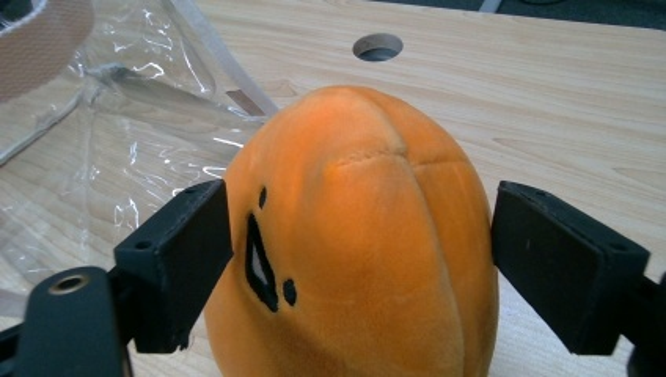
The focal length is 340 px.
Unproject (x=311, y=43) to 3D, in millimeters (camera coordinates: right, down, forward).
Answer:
(-22, -153, 359)

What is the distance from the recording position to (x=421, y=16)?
0.36m

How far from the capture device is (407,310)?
0.241 ft

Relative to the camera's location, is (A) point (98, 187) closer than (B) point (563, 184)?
No

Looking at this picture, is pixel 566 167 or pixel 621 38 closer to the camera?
pixel 566 167

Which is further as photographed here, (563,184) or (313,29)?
(313,29)

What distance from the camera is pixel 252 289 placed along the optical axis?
0.09m

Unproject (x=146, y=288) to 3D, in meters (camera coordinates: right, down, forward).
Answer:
(-0.036, 0.019, 0.066)

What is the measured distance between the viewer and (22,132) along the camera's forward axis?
1.113 feet

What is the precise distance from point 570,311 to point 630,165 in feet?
0.71

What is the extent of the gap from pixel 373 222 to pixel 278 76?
11.42 inches

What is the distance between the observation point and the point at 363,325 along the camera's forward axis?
7.5cm

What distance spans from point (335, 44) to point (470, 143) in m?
0.18

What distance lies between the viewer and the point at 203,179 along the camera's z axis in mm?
263

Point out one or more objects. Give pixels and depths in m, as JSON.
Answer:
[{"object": "toy", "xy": [360, 236], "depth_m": 0.074}, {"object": "bag", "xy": [118, 102], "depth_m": 0.340}]

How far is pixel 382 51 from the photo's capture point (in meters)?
0.34

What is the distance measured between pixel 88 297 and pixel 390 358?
5.9 centimetres

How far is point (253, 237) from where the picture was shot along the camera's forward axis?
9.5 centimetres
